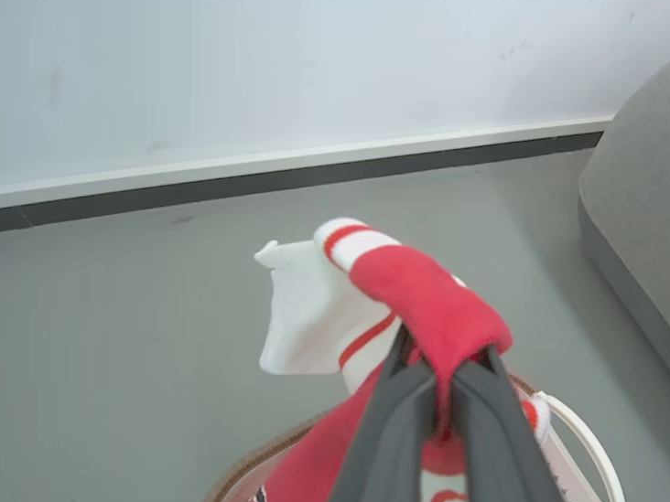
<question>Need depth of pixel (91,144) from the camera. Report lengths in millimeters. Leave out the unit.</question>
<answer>608</answer>
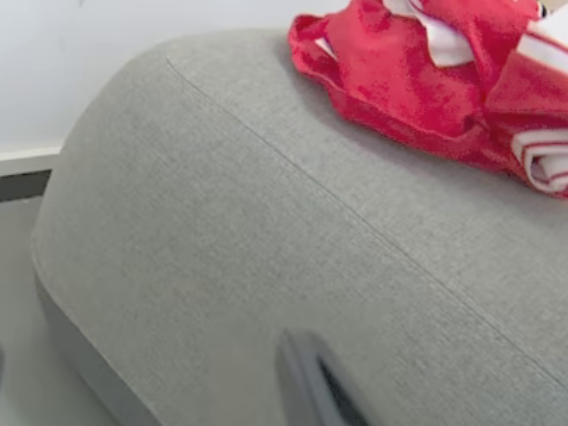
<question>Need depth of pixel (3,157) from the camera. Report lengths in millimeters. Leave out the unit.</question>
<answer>751</answer>
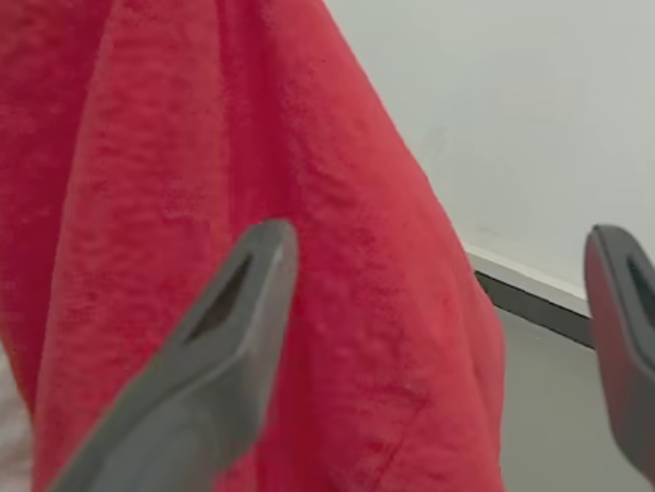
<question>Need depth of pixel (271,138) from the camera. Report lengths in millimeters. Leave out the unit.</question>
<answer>158</answer>
